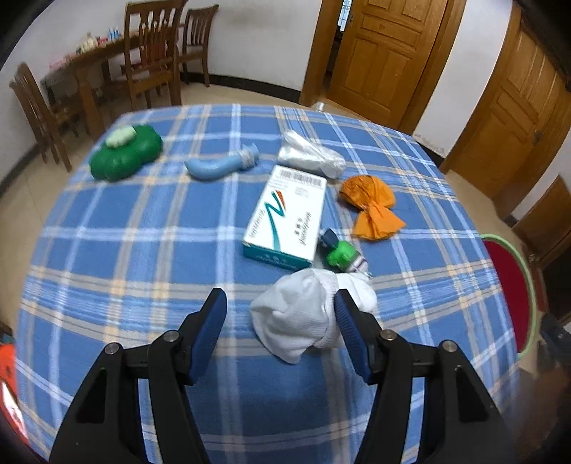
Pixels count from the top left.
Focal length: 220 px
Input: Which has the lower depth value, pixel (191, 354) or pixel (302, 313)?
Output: Pixel (191, 354)
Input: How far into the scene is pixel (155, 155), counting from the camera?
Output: 0.202 m
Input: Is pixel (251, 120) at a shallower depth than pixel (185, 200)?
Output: No
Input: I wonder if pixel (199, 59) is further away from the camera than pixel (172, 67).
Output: Yes
